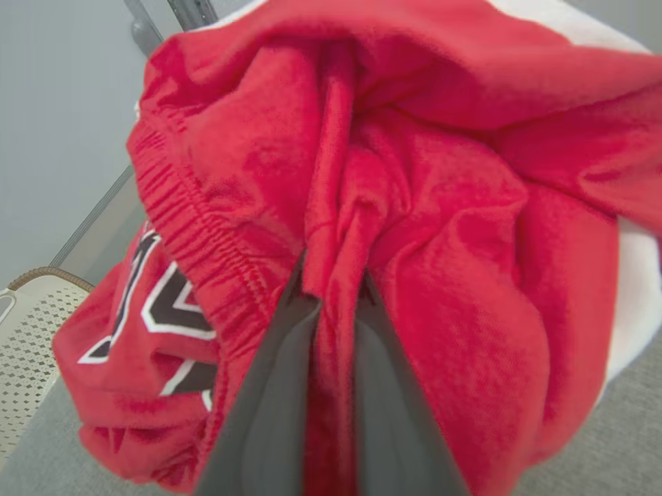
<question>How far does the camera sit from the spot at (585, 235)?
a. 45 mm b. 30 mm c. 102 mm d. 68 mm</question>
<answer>c</answer>
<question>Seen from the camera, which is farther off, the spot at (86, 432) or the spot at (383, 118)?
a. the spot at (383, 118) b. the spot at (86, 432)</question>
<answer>b</answer>
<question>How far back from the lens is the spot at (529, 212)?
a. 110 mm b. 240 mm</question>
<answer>a</answer>
